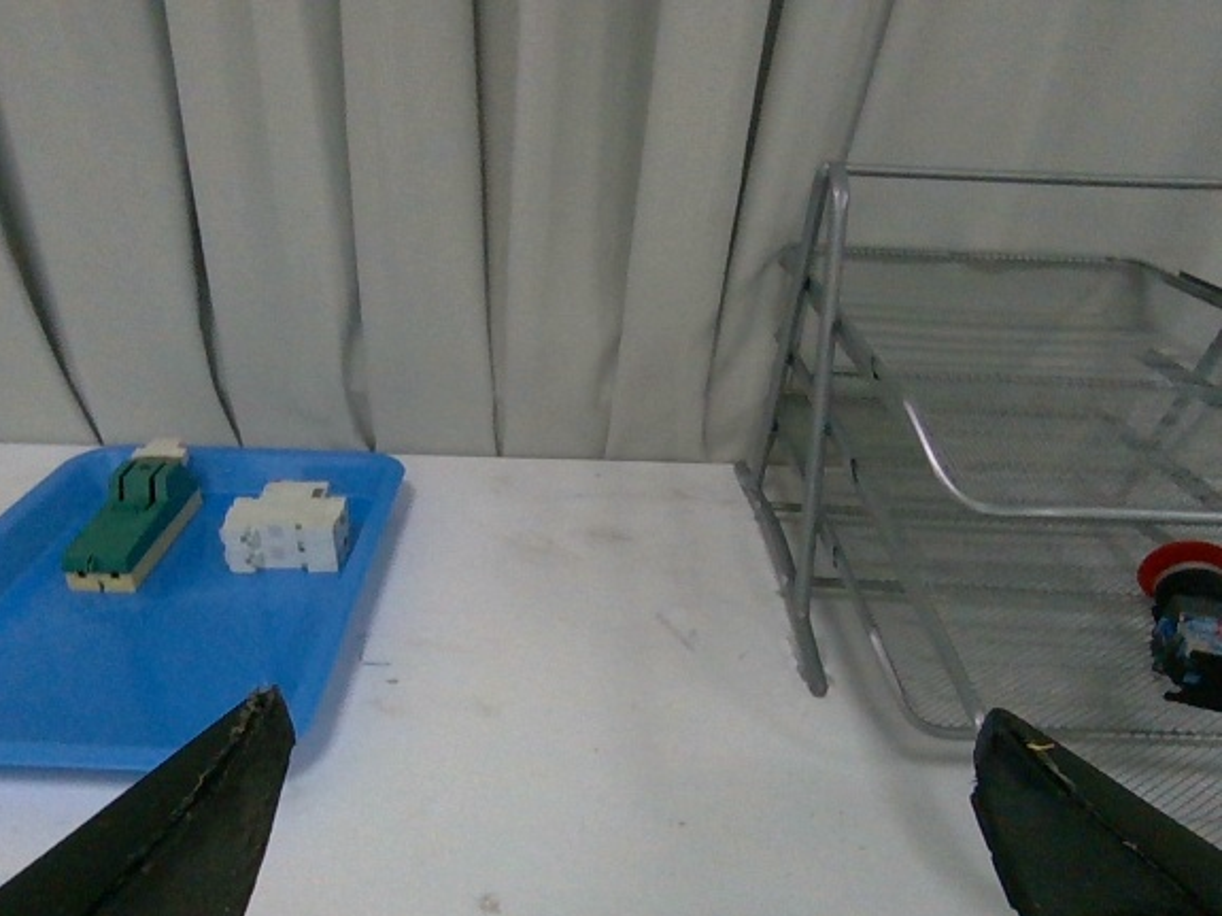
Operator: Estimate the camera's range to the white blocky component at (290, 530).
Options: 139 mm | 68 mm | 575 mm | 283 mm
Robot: 575 mm
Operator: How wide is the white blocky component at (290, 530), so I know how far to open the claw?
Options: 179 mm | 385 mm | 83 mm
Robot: 83 mm
